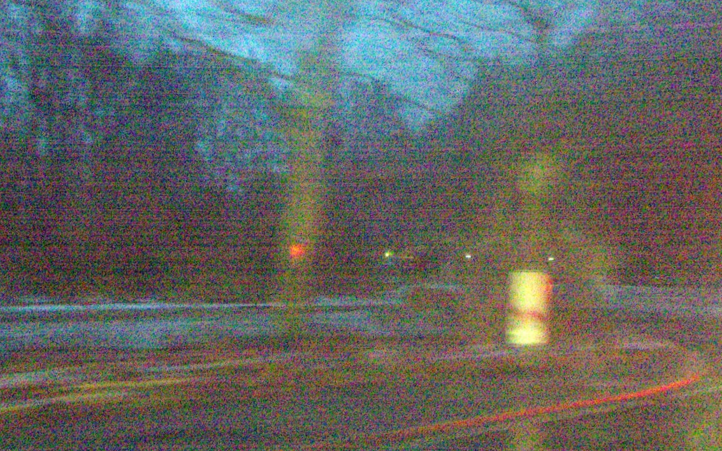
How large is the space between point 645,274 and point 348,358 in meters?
52.7

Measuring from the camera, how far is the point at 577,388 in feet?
24.6

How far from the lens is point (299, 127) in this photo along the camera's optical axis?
850cm

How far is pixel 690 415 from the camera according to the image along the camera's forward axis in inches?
265

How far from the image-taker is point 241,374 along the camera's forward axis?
6.59m

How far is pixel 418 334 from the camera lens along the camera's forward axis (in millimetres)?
9541

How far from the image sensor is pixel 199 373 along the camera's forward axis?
6481 mm

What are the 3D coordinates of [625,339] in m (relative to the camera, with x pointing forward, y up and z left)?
(11.20, -1.88, -4.42)

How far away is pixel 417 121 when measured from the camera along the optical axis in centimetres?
1018

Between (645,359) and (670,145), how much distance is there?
887cm

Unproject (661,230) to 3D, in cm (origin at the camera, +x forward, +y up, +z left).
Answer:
(5843, -60, -2569)

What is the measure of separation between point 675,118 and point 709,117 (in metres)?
1.91

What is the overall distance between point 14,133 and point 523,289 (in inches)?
275

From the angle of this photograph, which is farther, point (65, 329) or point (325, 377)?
point (65, 329)

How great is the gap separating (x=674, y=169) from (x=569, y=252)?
528cm

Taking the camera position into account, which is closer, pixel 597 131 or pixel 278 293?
pixel 278 293

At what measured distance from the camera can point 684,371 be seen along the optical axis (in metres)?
9.17

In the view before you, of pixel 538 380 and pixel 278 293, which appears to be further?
pixel 278 293

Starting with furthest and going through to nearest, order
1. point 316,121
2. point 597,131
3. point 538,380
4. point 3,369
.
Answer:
point 597,131
point 316,121
point 538,380
point 3,369

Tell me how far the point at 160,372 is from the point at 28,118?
13.9ft

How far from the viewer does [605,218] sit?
42.2ft

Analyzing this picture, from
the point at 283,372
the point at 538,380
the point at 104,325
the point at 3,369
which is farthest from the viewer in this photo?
the point at 538,380

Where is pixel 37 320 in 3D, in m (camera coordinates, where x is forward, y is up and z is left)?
(7.51, -1.16, 4.12)
